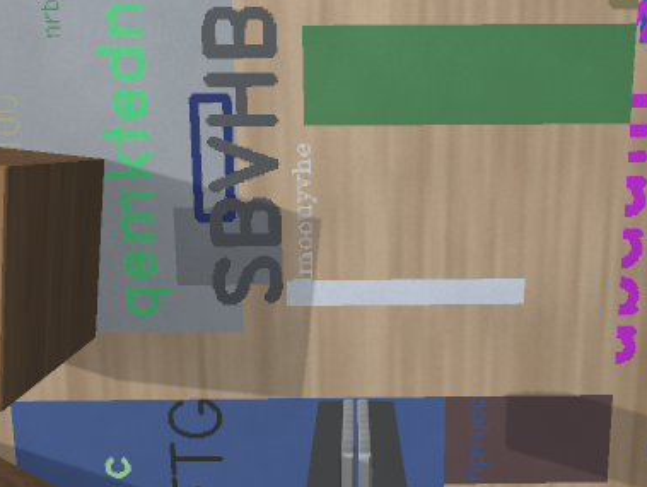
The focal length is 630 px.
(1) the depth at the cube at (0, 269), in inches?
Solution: Approx. 4.7 inches
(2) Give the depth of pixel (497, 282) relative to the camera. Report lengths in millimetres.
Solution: Approx. 164 millimetres
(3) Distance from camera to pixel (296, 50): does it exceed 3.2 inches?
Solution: Yep
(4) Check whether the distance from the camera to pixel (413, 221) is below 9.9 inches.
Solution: Yep
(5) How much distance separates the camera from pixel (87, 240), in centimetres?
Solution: Approx. 15.6 centimetres
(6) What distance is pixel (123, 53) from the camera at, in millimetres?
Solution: Approx. 157 millimetres
